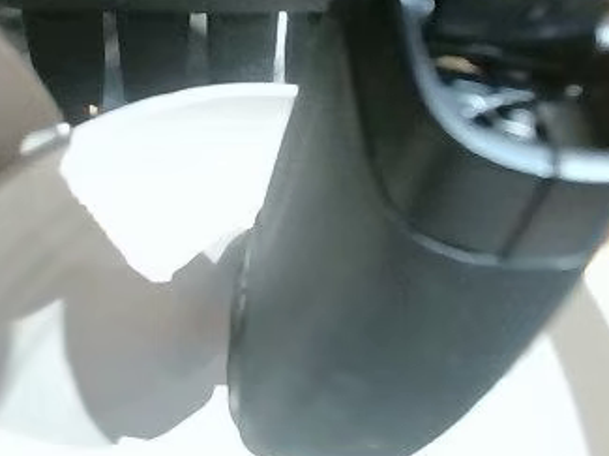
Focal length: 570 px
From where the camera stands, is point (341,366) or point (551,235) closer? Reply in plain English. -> Between point (341,366) and point (551,235), the one closer to the camera is point (551,235).
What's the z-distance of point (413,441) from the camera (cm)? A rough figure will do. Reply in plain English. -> The distance between the camera and point (413,441) comes out to 9 centimetres.
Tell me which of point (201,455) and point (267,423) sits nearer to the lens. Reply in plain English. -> The nearer to the camera, of point (201,455) and point (267,423), is point (267,423).
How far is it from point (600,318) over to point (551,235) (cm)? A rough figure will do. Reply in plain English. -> In the real scene, point (600,318) and point (551,235) are separated by 10 centimetres, point to point.
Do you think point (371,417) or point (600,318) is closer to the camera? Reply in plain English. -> Point (371,417) and point (600,318) differ in depth, and the closer of them is point (371,417).
